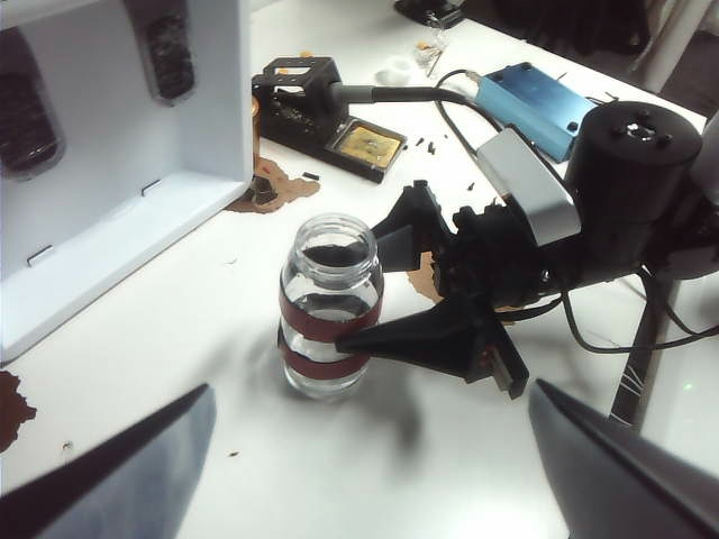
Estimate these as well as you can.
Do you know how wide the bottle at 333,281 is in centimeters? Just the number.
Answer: 5.7
